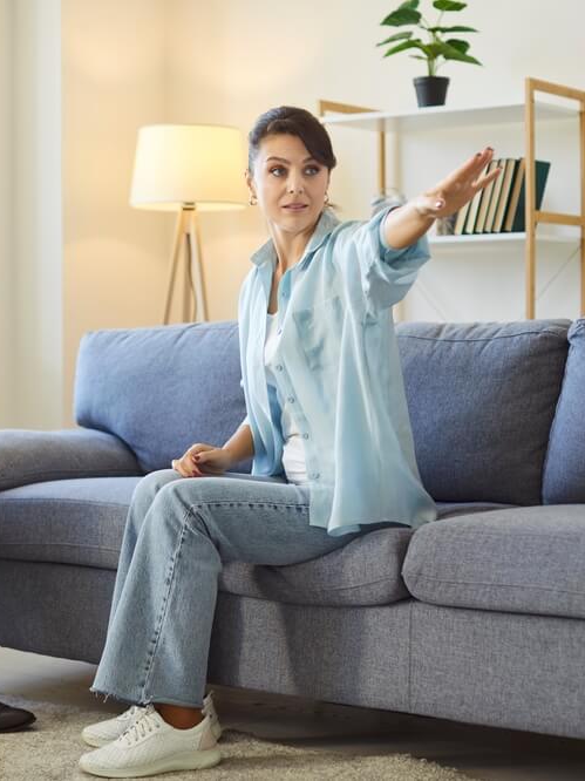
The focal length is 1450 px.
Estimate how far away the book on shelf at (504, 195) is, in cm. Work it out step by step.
Endpoints: (509, 158), (494, 232)
Actual span ≈ 21.3 cm
Span in pixels = √((509 − 494)² + (232 − 158)²) = 76 px
Distance from the camera = focal length × actual span / span in pixels = 1450 × 21.3 / 76 = 406.4 cm
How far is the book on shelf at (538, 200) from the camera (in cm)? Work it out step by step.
Endpoints: (539, 160), (522, 232)
Actual span ≈ 20.7 cm
Span in pixels = √((539 − 522)² + (232 − 160)²) = 74 px
Distance from the camera = focal length × actual span / span in pixels = 1450 × 20.7 / 74 = 405.6 cm
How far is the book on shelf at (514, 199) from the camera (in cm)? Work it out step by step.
Endpoints: (523, 157), (506, 232)
Actual span ≈ 21.5 cm
Span in pixels = √((523 − 506)² + (232 − 157)²) = 77 px
Distance from the camera = focal length × actual span / span in pixels = 1450 × 21.5 / 77 = 404.9 cm
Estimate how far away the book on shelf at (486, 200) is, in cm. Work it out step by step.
Endpoints: (493, 159), (480, 234)
Actual span ≈ 21.6 cm
Span in pixels = √((493 − 480)² + (234 − 159)²) = 76 px
Distance from the camera = focal length × actual span / span in pixels = 1450 × 21.6 / 76 = 412.1 cm
